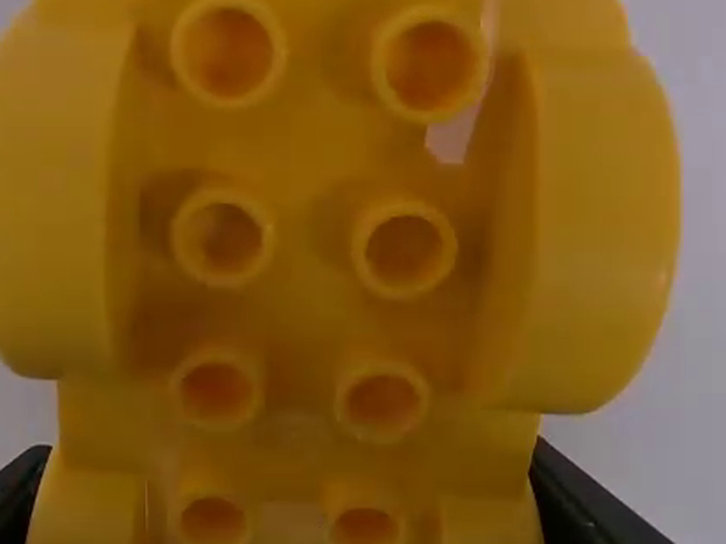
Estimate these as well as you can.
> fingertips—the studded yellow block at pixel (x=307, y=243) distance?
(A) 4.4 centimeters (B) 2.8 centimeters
(A)
